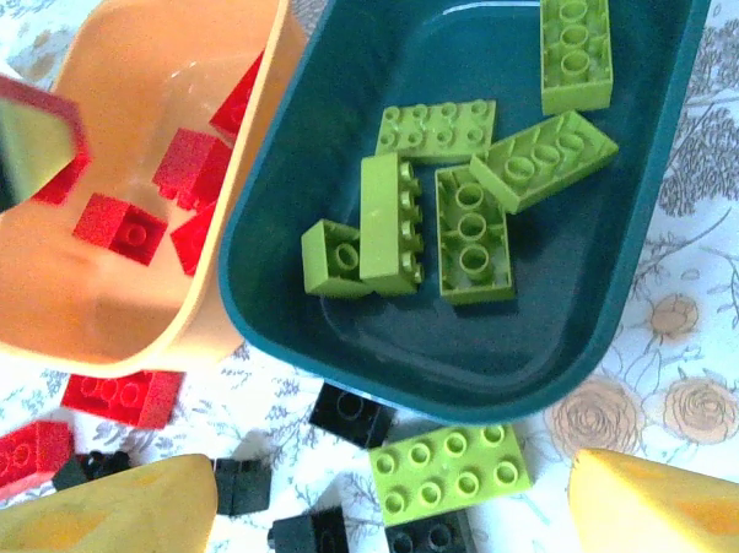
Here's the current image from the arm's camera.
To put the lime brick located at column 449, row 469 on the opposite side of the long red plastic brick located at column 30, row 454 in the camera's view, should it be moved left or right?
left
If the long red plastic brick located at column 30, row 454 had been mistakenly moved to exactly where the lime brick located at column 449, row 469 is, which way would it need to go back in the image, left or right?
left
